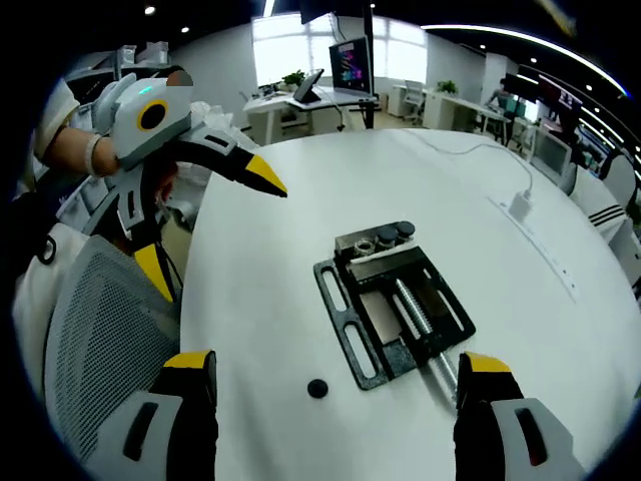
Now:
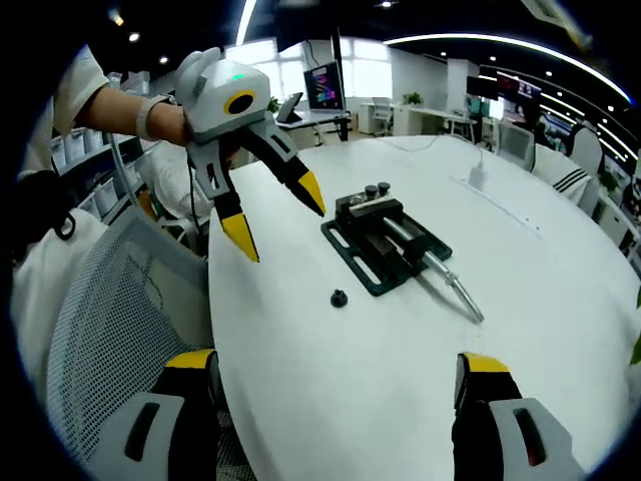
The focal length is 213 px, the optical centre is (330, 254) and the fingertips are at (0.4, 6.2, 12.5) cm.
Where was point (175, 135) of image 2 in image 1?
[111, 165]
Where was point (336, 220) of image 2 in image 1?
[333, 262]
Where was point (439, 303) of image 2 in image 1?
[439, 405]
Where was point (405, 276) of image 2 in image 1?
[406, 367]
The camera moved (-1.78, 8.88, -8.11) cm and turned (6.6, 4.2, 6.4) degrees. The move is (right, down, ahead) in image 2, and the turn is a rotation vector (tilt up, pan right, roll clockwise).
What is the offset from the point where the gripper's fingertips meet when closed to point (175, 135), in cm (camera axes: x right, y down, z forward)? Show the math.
Same point in image 1: (111, 165)
Lens distortion: too large to triangulate
Estimated depth ≈ 15.1 cm
Right of the camera ≈ -16.2 cm
Down from the camera ≈ -12.4 cm
Offset = (right, down, depth) - fingertips = (-16.2, -12.4, 15.1) - (0.4, 6.2, 12.5) = (-16.6, -18.6, 2.6) cm
Between the fingers? no
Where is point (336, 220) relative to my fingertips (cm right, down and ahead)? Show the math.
Same point in image 1: (333, 262)
Lens distortion: small
Without the rotation = (333, 262) rotated by (-6.6, -4.2, -6.4) degrees = (320, 287)
Shift in y = 287 - 220 = 67 px
Pixels from centre = 287 - 254 = 33 px
Depth = (focal length * move down - pixels from centre * move ahead) / shift = (213 * 8.88 - 33 * (-8.11)) / 67 = (1891.44 - (-267.63)) / 67 = 2159.07 / 67 = 32.2 cm
Right of the camera = (x - centre x) * depth / focal length = (336 - 330) * 32.2 / 213 = 0.9 cm
Down from the camera = (y - centre y) * depth / focal length = (220 - 254) * 32.2 / 213 = -5.1 cm
Offset = (right, down, depth) - fingertips = (0.9, -5.1, 32.2) - (0.4, 6.2, 12.5) = (0.5, -11.3, 19.7) cm
Between the fingers? no
